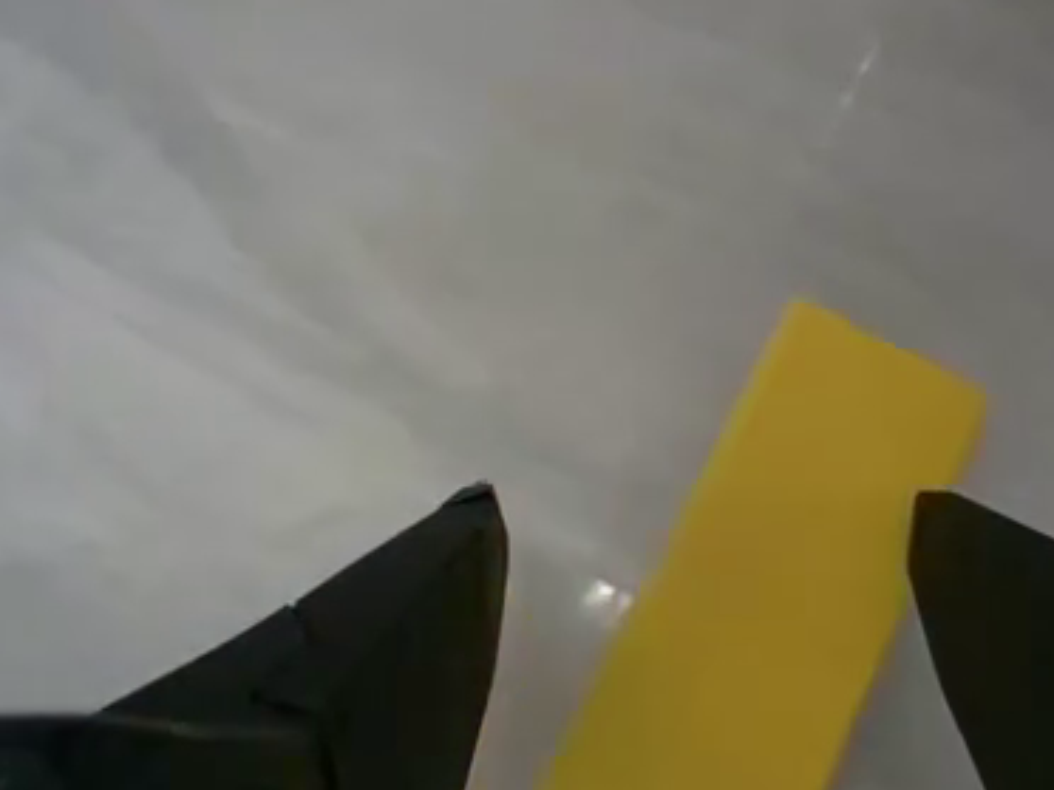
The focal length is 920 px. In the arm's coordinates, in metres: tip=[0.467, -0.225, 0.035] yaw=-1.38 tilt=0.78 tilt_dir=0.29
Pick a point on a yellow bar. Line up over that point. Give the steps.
Yellow bar: pixel (689, 774)
Where the gripper would land: (719, 564)
Gap right in the picture ~ -0.005 m
Gap up in the picture ~ -0.027 m
Picture right, in the arm's axes = (cos(yaw), sin(yaw)) = (cos(-1.38), sin(-1.38)) = (0.190, -0.982)
Picture up, in the arm's axes = (-sin(yaw), cos(yaw)) = (0.982, 0.190)
Move = gap right * picture right + gap up * picture up = -0.005 * (0.190, -0.982) + (-0.027) * (0.982, 0.190) = (-0.027, 0.000) m
New position = tip + move = (0.467, -0.225) + (-0.027, 0.000) = (0.440, -0.225) m
Length of the move = sqrt((-0.027)**2 + 0.000**2) = 0.027 m
Lined up to begin with (within 0.02 m)? 0.027 >= 0.02, so no
